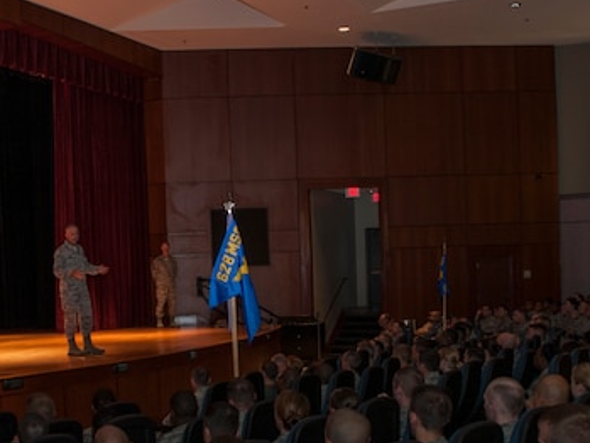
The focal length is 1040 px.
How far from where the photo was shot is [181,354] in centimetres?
1224

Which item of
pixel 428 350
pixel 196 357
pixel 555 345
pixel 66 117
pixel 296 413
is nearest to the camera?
pixel 296 413

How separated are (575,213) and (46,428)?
49.0 ft

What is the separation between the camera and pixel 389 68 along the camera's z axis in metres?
17.3

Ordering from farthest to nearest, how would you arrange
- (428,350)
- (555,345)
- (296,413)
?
(555,345)
(428,350)
(296,413)

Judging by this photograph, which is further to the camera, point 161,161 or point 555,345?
point 161,161

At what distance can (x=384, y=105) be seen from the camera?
1866 cm

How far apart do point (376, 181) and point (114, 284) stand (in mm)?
4921

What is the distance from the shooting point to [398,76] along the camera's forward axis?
60.8ft

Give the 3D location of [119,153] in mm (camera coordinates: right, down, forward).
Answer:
(-2993, -1160, 17748)

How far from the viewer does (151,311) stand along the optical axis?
1805 centimetres

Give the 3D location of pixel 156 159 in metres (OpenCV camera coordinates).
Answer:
(-2.40, -1.06, 18.05)

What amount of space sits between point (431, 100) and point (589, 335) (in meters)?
9.67

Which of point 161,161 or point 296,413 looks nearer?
point 296,413

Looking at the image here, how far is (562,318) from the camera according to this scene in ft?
47.2

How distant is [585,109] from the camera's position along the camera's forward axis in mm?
19213

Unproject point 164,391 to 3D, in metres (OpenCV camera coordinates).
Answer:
(-1.50, 1.96, 11.88)

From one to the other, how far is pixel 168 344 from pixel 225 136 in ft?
18.5

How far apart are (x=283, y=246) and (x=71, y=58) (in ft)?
15.8

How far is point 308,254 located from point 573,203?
4967 millimetres

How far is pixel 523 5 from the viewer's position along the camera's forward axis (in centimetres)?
1588

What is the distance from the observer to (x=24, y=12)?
13.9m

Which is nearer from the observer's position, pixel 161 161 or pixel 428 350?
pixel 428 350
